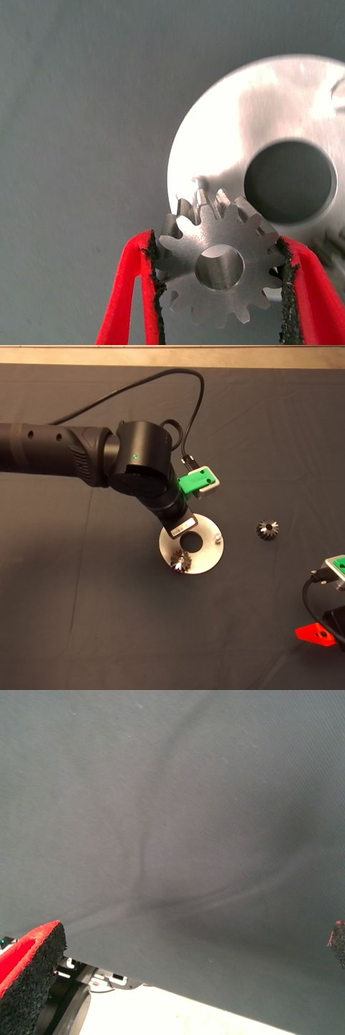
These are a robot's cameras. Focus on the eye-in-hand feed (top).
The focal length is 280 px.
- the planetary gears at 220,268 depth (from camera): 0.091 m
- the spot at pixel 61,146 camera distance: 0.173 m
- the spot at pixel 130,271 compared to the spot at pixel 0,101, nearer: the spot at pixel 130,271
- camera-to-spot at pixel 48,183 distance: 0.178 m
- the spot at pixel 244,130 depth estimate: 0.148 m
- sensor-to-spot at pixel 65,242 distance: 0.181 m
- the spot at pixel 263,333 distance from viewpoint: 0.170 m
